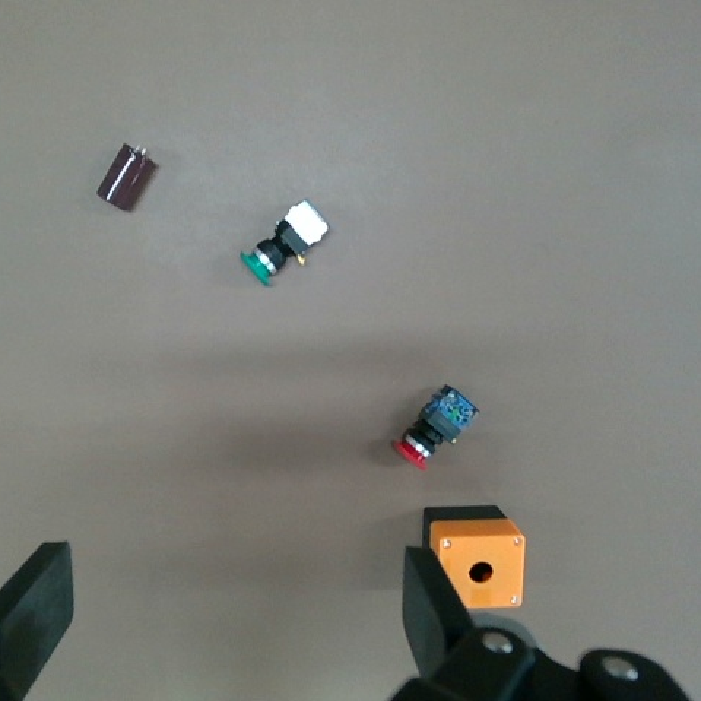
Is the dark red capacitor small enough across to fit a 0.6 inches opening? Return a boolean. False
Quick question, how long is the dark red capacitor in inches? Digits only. 2.1
